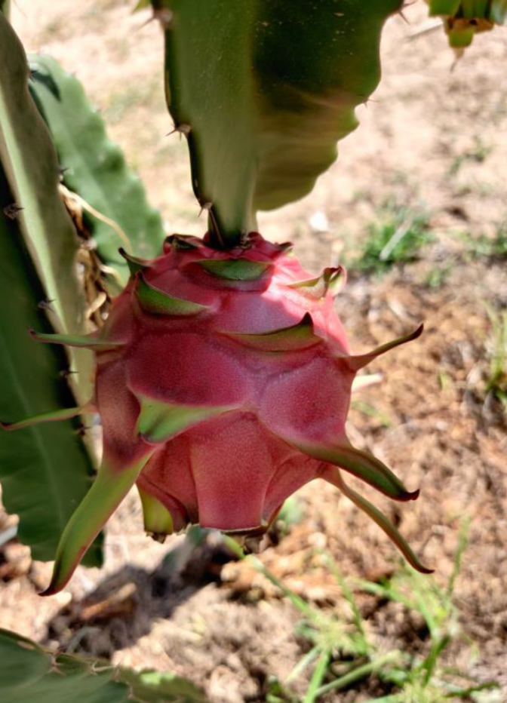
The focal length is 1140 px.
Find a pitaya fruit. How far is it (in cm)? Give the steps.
Pixel: (222, 395)
Edges: (53, 591), (328, 268)
Size in pixels = √((328 - 53)² + (591 - 268)²) = 424 px
Physical size ≈ 13.9 cm
Depth = focal length × physical size / size in pixels = 1140 × 13.9 / 424 = 37.4 cm
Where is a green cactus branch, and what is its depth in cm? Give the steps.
Pixel: (94, 167)
Edges: (35, 54), (142, 256)
Size in pixels = √((142 - 35)² + (256 - 54)²) = 229 px
Physical size ≈ 10.6 cm
Depth = focal length × physical size / size in pixels = 1140 × 10.6 / 229 = 52.8 cm
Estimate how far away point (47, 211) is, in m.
0.447
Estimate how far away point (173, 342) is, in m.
0.374
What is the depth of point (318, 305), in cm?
39.4
